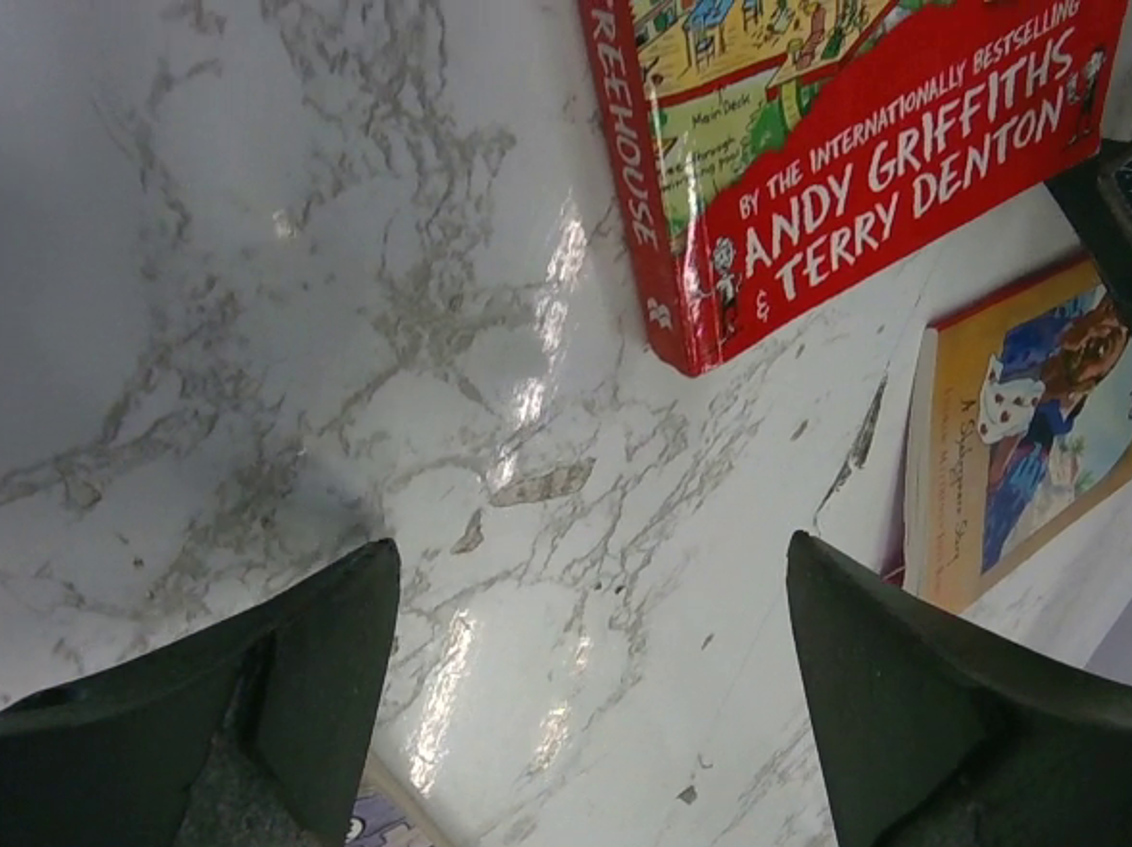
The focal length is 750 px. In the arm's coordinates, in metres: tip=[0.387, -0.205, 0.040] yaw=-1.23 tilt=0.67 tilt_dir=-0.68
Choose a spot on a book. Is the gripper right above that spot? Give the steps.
Book: at (1042, 408)
Spot straight below the gripper: (520, 493)
Offset right in the picture ≈ 0.217 m
Offset up in the picture ≈ -0.037 m (measured in the arm's xy plane; from this camera angle, the point appears above the landing spot)
Picture right, in the arm's axes = (cos(yaw), sin(yaw)) = (cos(-1.23), sin(-1.23)) = (0.334, -0.942)
Picture up, in the arm's axes = (-sin(yaw), cos(yaw)) = (0.942, 0.334)
Move = offset right × picture right + offset up × picture up = 0.217 × (0.334, -0.942) + (-0.037) × (0.942, 0.334) = (0.038, -0.217) m
New position = tip + move = (0.387, -0.205) + (0.038, -0.217) = (0.425, -0.422) m
Length of the move = √(0.038² + (-0.217)²) = 0.220 m
Lined up (within 0.02 m)? 0.220 ≥ 0.02, so no
